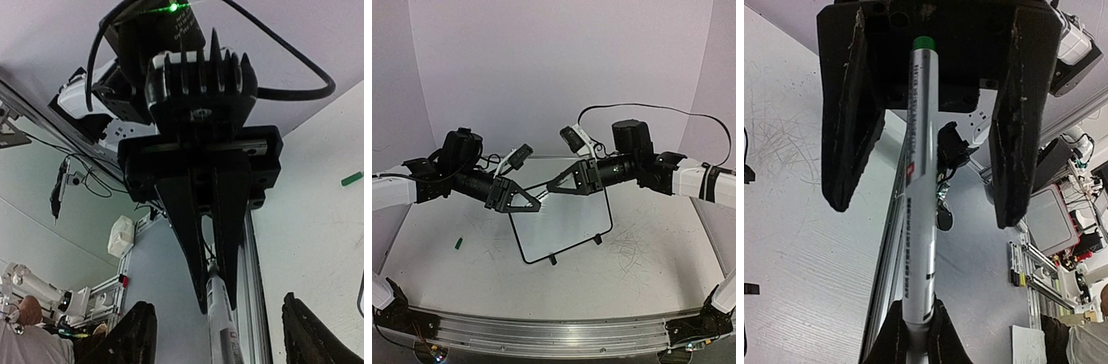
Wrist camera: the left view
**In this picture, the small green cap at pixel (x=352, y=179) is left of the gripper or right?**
Right.

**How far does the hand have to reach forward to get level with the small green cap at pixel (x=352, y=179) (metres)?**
0.328 m.

